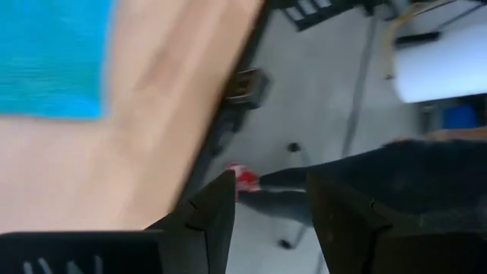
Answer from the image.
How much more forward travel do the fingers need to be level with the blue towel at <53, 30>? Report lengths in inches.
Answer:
5.6 inches ahead.
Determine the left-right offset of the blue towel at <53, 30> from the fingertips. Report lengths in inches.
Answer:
7.2 inches left.
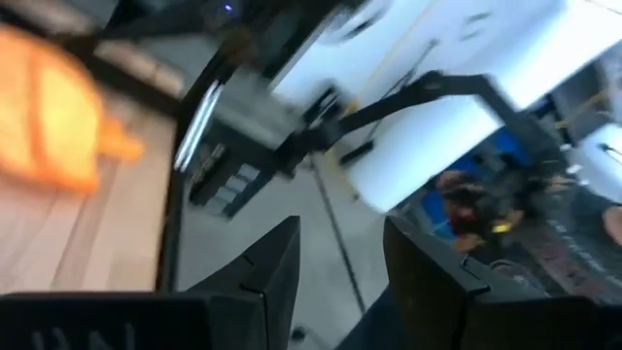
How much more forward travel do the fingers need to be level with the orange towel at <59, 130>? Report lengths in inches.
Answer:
10.4 inches ahead.
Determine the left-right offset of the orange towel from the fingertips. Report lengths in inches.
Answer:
12.2 inches left.
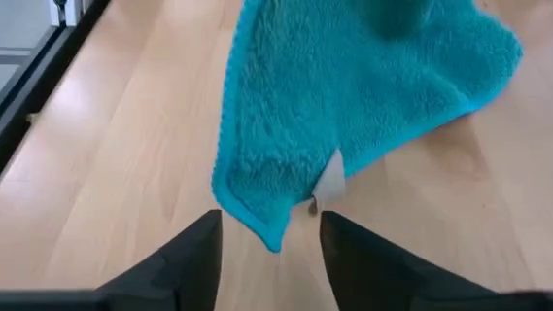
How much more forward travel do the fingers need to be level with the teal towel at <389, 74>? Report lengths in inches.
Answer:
2.7 inches ahead.
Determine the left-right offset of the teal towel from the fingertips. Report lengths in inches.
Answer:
2.3 inches right.
